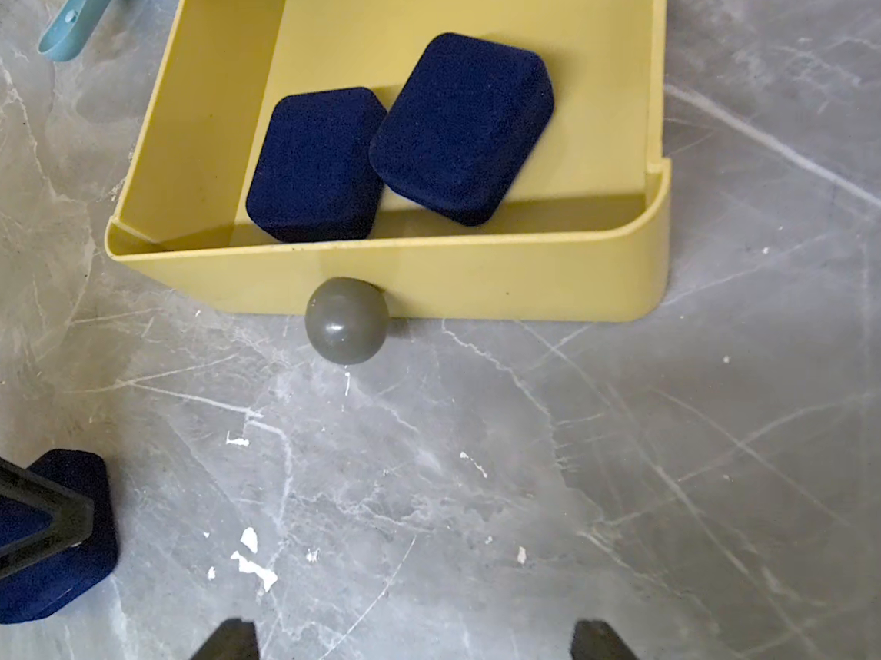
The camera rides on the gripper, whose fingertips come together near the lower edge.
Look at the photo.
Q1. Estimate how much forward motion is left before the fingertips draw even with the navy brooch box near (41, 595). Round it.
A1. approximately 0.09 m

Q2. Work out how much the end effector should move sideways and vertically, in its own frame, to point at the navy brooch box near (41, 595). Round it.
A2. 0.15 m to the left; 0.09 m down

